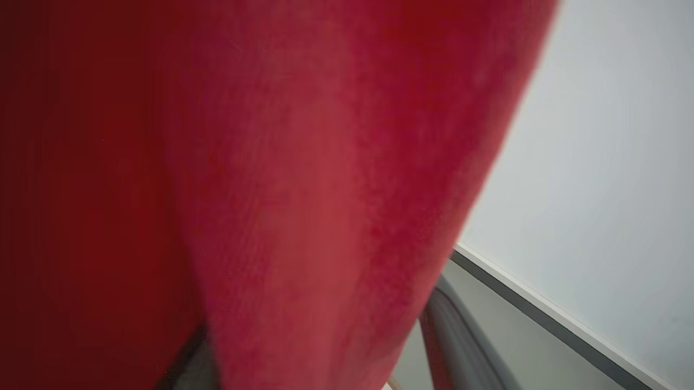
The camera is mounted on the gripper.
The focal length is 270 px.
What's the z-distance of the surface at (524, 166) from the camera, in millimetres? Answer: Around 492 millimetres.
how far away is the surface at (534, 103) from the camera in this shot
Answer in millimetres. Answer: Around 445 millimetres.
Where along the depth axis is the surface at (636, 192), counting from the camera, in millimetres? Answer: Around 378 millimetres.
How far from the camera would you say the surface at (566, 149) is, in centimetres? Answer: Around 43.2 centimetres.
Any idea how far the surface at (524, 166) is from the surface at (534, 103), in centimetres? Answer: Around 11.5 centimetres.
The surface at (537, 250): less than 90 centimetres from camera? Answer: Yes.
